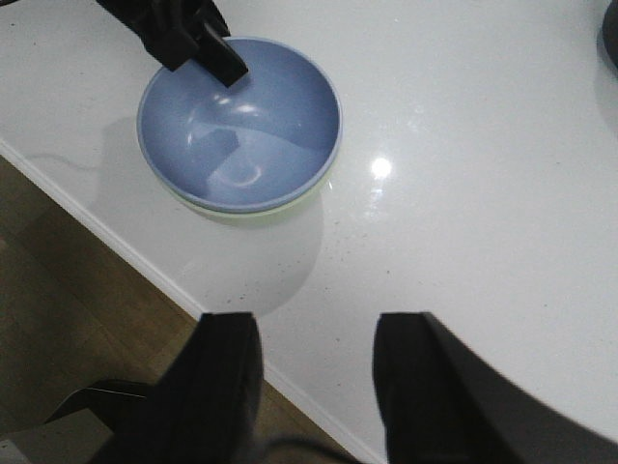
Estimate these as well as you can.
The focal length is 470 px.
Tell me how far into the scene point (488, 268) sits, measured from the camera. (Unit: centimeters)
34.8

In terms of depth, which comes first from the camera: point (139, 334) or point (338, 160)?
point (338, 160)

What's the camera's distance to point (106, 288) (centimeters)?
123.5

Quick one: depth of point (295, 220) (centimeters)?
36.4

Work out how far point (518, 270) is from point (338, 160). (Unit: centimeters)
15.9

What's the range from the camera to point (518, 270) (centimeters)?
34.8

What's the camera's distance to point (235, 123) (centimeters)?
37.5

